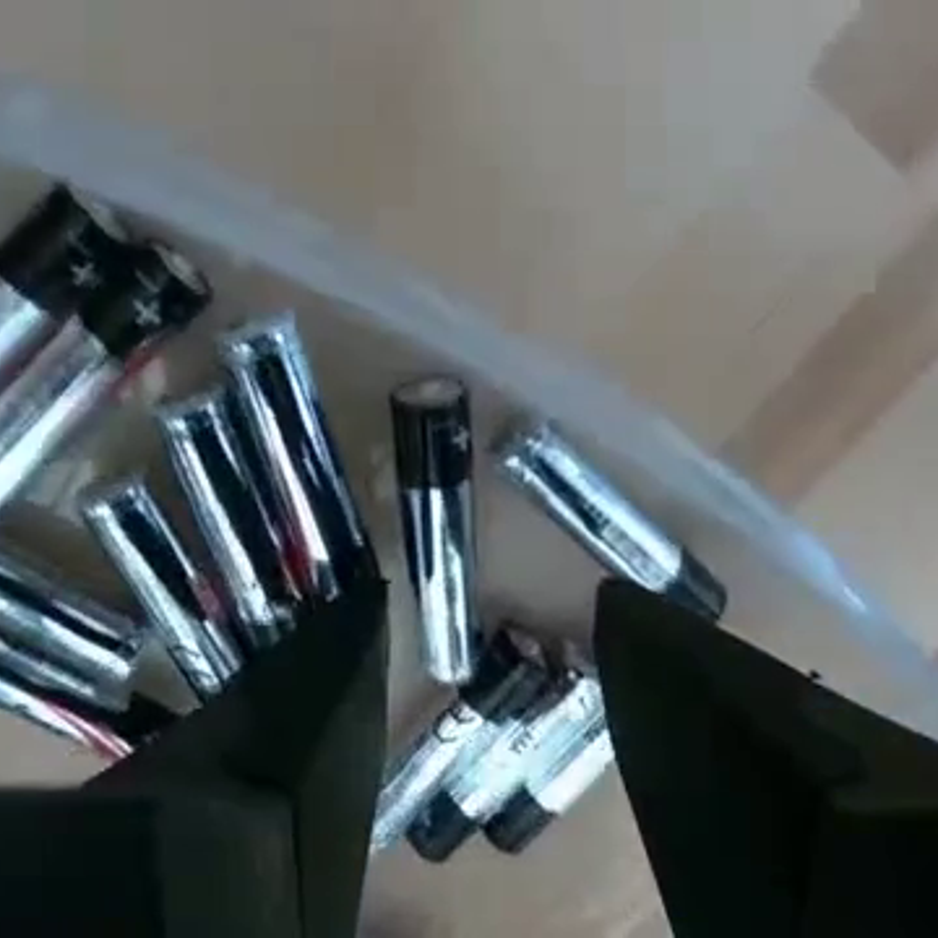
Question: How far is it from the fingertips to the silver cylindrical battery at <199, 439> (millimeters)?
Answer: 46 millimetres

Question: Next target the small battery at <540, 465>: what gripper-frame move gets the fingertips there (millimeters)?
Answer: right by 6 millimetres, up by 17 millimetres, forward by 14 millimetres

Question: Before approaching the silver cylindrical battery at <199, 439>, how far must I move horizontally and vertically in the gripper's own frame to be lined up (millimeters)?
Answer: left by 39 millimetres, up by 23 millimetres

